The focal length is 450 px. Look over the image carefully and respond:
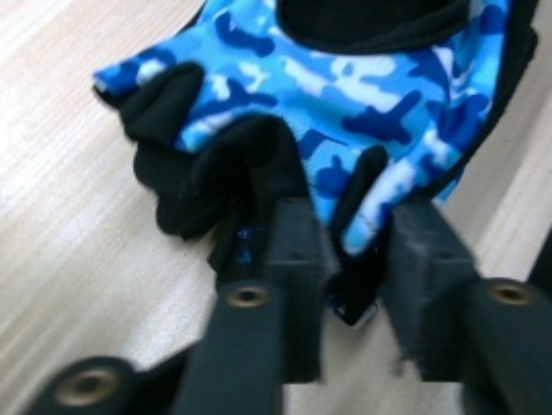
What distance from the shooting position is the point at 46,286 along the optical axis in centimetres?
13.2

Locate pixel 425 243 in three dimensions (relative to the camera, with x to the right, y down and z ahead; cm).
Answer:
(2.5, 0.6, 7.2)

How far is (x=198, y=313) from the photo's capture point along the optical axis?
4.82 inches

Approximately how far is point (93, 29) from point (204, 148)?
11.6cm

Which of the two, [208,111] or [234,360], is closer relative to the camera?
[234,360]

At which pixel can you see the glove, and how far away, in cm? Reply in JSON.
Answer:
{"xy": [364, 101], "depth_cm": 8.4}

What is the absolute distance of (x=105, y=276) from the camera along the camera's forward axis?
130mm

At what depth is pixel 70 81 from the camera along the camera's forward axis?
6.43 inches

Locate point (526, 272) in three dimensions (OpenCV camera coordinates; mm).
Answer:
(67, 17, 114)

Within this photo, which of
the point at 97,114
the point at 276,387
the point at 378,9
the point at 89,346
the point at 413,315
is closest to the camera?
the point at 276,387

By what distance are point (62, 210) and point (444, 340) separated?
117 millimetres

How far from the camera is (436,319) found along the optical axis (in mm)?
70

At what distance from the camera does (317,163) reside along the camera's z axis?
8.7cm

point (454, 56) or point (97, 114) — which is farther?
point (97, 114)

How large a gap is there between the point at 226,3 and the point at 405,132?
4.9 centimetres

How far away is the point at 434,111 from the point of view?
0.271 feet

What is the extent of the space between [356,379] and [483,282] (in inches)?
2.12

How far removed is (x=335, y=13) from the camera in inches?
3.81
